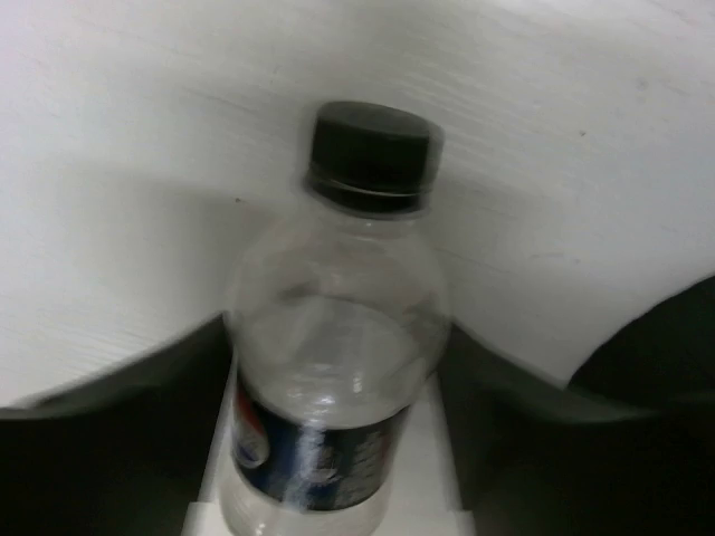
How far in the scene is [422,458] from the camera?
0.208m

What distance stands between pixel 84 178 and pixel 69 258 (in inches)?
1.38

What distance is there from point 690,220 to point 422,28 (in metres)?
0.098

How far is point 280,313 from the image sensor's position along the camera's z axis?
0.108 meters

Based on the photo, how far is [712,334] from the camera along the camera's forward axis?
139mm

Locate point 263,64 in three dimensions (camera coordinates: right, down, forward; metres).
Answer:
(-0.023, -0.055, 0.115)

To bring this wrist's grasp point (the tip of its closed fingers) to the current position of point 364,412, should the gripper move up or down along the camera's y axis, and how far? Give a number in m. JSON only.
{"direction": "down", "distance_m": 0.019}

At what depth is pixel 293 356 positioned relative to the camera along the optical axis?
0.107 m

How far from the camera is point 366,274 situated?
0.349ft

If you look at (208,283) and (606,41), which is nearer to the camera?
(606,41)

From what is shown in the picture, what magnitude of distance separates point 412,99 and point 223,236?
7.4 centimetres

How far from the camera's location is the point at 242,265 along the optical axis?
0.498 ft

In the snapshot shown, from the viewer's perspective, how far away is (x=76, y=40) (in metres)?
0.115

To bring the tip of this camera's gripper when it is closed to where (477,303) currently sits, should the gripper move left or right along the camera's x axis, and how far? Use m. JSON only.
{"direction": "right", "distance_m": 0.050}

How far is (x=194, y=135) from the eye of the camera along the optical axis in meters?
0.127

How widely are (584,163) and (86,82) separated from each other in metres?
0.141

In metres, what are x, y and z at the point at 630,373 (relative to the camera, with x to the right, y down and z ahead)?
(0.099, 0.036, 0.152)

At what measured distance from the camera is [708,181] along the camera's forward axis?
0.405 ft

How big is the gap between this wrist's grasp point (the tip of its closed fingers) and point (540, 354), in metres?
0.081

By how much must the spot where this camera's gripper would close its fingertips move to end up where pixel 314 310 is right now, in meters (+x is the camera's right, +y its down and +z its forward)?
(-0.003, -0.007, -0.044)

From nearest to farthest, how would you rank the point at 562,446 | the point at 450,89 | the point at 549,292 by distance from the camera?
1. the point at 562,446
2. the point at 450,89
3. the point at 549,292

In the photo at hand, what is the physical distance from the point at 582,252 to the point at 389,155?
82 millimetres

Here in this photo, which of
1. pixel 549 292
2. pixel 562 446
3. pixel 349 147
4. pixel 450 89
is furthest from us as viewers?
pixel 549 292

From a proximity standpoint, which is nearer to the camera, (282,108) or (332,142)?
(332,142)

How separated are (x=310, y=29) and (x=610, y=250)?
0.111 metres

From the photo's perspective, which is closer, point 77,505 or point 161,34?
point 77,505

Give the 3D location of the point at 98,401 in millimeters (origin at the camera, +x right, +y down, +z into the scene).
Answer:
(-42, 22, 73)
